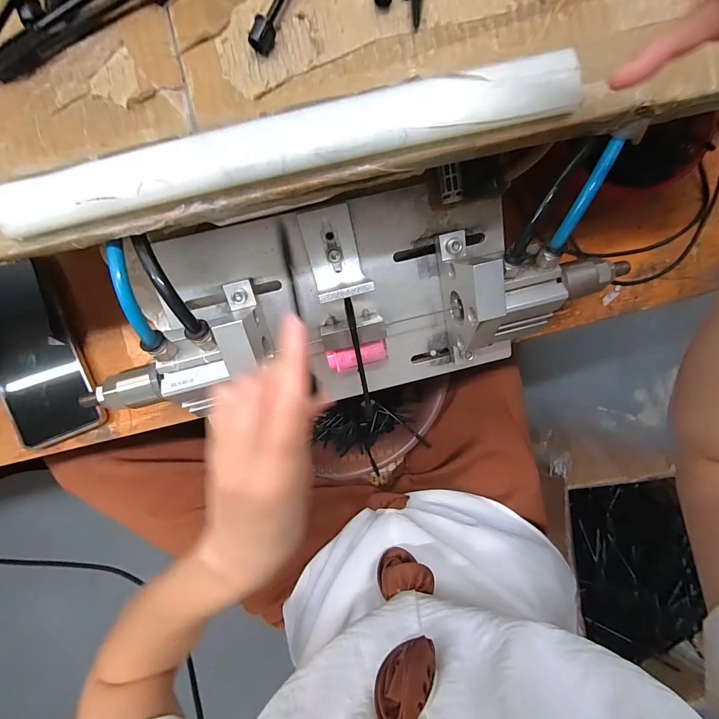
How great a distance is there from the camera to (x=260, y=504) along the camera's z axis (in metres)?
0.166

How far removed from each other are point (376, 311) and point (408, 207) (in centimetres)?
8.3

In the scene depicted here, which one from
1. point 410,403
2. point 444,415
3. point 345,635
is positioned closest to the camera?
point 345,635

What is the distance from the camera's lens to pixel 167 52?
0.174 meters

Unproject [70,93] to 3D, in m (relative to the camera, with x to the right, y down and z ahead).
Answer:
(-0.149, -0.137, 0.174)

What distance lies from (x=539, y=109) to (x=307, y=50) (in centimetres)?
12.2

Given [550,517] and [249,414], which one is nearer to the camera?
[249,414]

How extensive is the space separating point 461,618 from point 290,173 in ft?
1.018

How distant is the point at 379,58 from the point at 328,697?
0.380 meters

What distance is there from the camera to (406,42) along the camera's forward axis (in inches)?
6.80

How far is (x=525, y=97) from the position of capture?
0.165 meters

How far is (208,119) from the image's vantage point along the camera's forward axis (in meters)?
0.176

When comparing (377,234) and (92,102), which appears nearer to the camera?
(92,102)

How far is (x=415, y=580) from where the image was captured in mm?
295

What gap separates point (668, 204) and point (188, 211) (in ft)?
1.349

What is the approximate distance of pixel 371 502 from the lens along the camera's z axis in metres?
0.402

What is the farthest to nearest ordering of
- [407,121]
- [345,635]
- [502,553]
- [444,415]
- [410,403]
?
[410,403]
[444,415]
[502,553]
[345,635]
[407,121]

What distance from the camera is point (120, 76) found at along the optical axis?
174mm

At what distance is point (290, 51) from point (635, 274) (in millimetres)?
343

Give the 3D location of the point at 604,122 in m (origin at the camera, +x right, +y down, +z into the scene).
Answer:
(0.131, -0.126, 0.180)

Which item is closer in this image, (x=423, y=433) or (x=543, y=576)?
(x=543, y=576)

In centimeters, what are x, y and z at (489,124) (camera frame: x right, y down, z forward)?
(6.5, -11.7, 16.9)

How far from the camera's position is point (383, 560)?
34.5 centimetres
